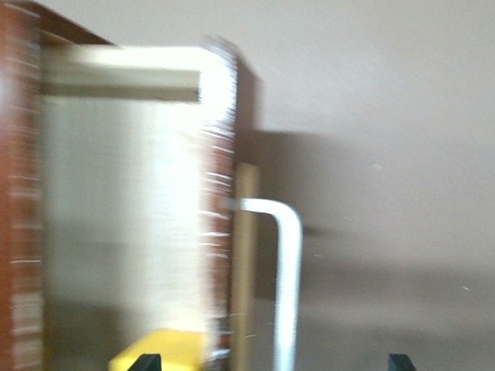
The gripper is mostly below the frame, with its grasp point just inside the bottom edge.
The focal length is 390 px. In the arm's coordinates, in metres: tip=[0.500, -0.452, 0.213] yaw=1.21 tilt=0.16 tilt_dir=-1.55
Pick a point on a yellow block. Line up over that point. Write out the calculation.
Yellow block: at (180, 348)
Where the gripper would land: (321, 252)
Error right in the image ≈ -0.073 m
Error up in the image ≈ -0.024 m
Image right, in the arm's axes = (cos(yaw), sin(yaw)) = (cos(1.21), sin(1.21)) = (0.353, 0.936)
Image up, in the arm's axes = (-sin(yaw), cos(yaw)) = (-0.936, 0.353)
Move = error right × image right + error up × image up = -0.073 × (0.353, 0.936) + (-0.024) × (-0.936, 0.353) = (-0.003, -0.077) m
Target = tip + move = (0.500, -0.452) + (-0.003, -0.077) = (0.497, -0.529) m
Distance to move = √((-0.003)² + (-0.077)²) = 0.077 m
Lined up before the move (within 0.02 m)? 0.077 ≥ 0.02, so no
